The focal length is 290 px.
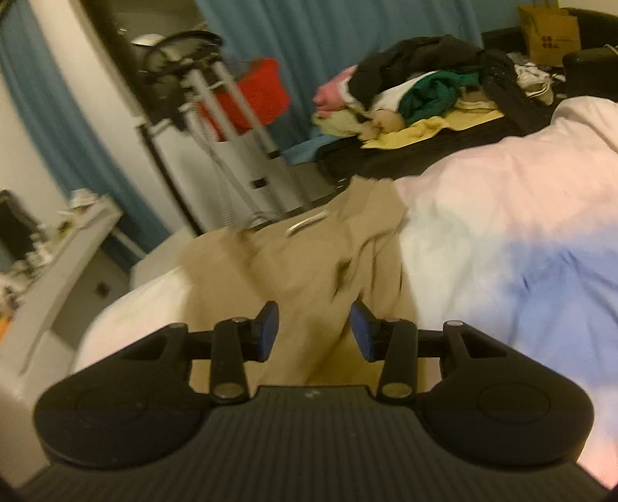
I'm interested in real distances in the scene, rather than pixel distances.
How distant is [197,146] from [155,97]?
1.335 ft

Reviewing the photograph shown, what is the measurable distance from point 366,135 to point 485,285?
31.10 inches

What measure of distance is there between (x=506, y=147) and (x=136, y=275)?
50.83 inches

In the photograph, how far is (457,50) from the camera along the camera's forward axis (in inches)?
26.36

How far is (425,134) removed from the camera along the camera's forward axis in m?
0.752

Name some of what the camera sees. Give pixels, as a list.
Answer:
- white waist label (311,221)
- trousers (301,270)

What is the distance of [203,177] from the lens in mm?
1450

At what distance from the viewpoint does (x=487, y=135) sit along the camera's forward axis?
65.5 centimetres

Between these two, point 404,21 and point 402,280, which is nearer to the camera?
point 402,280

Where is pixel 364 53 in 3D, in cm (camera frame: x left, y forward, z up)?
(-21.5, 103.1, 80.6)

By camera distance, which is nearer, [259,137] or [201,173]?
[259,137]

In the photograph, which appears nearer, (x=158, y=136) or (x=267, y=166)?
(x=267, y=166)

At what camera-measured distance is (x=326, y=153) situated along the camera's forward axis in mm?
956

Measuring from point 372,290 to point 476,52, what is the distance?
0.930 m

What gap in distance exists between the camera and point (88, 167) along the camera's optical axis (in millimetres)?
1236

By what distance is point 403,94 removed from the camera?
2.431 ft

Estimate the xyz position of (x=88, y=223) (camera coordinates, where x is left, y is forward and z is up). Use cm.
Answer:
(114.3, 112.0, 8.8)

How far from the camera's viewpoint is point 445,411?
0.049 meters
